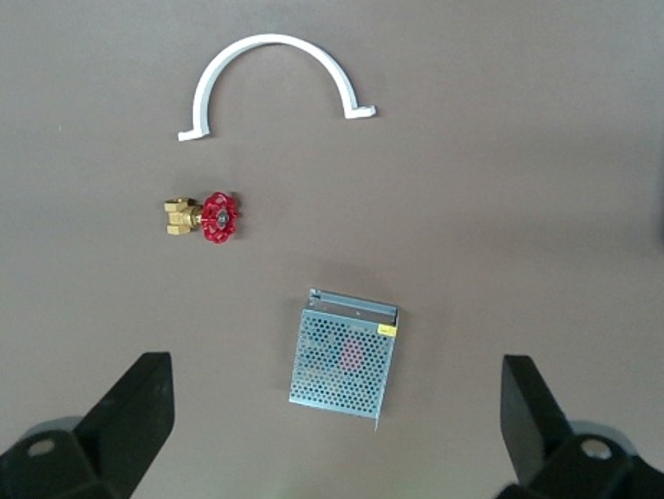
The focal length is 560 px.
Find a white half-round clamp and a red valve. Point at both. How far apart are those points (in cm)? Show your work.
White half-round clamp: pixel (262, 39), depth ≈ 54.5 cm
Red valve: pixel (221, 211), depth ≈ 56.5 cm
Gap in the image plane ≈ 17.5 cm
Depth gap = 56.5 − 54.5 = 2.0 cm
Straight-line distance = √(gap in the image plane² + depth gap²) = √(17.5² + 2.0²) = 17.6 cm
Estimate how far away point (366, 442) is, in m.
0.634
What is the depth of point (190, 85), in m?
0.576
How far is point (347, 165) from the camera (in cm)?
57.7
